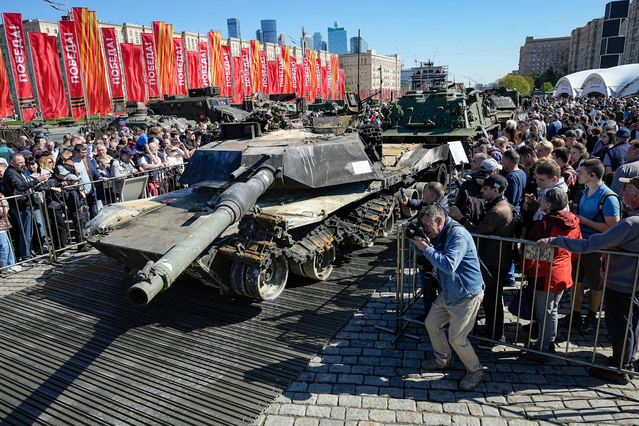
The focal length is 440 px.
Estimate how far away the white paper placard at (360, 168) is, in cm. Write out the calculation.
Edge pixels: (353, 170), (371, 167)
True size ≈ 35.8 cm
Size in the image = √((371 - 353)² + (170 - 167)²) = 18 px
Depth = focal length · true size / size in the image = 440 · 35.8 / 18 = 875.1 cm
